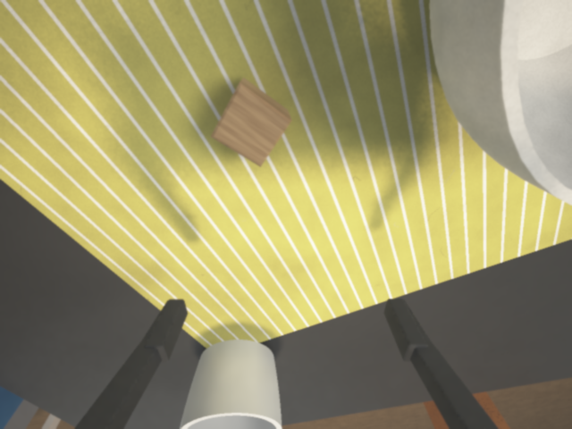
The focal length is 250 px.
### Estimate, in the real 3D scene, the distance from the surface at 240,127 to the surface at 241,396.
7.5 in

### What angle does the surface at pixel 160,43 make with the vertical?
90°

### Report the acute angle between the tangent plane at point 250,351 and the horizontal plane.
83°

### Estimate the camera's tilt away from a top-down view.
33°

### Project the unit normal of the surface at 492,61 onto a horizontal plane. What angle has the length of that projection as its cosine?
1°

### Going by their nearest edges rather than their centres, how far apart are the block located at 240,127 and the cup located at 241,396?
6.8 in

